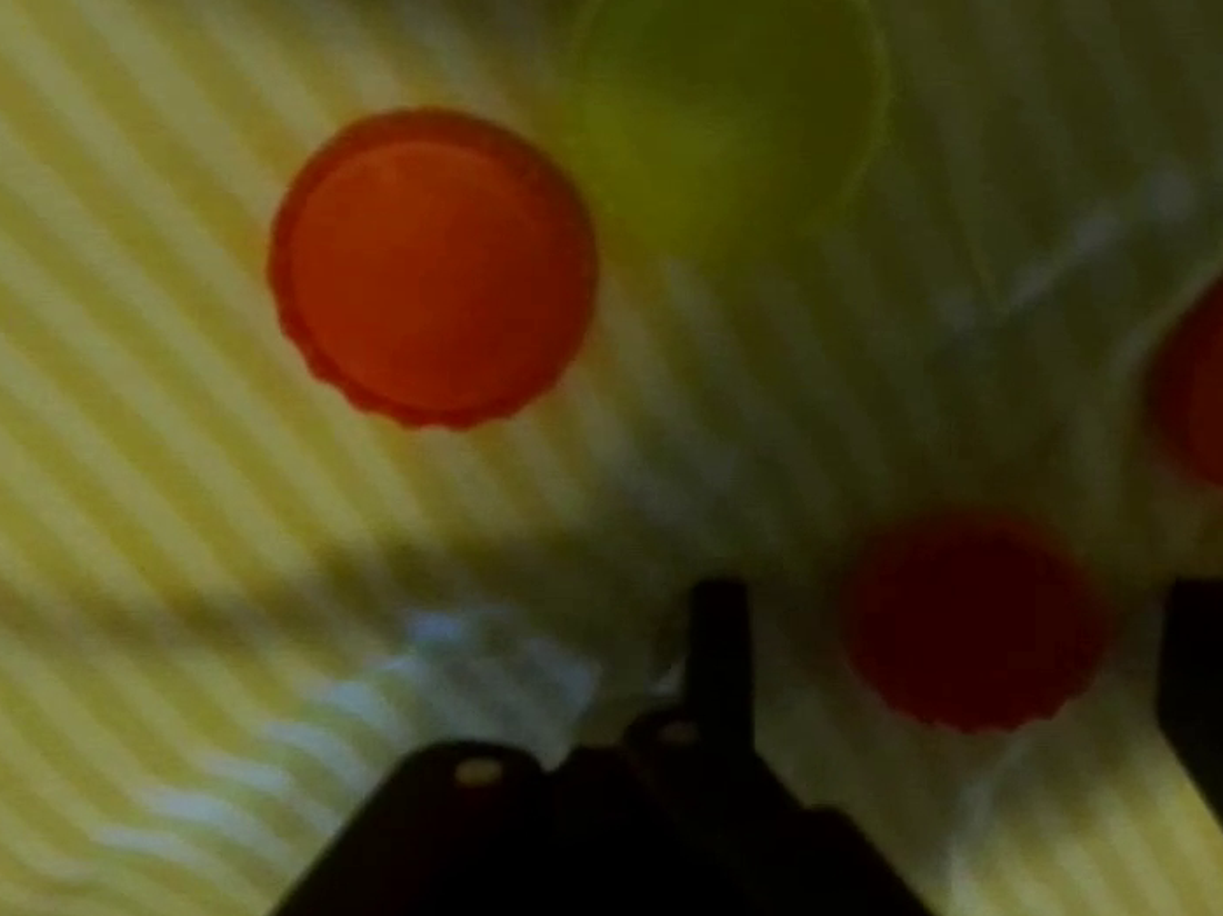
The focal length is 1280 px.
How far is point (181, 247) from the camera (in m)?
0.129
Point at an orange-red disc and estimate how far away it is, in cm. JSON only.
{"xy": [435, 235], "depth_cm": 12.8}
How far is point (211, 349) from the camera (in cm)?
13.4
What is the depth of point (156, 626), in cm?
15.0
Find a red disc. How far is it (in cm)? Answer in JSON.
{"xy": [973, 603], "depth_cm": 15.7}
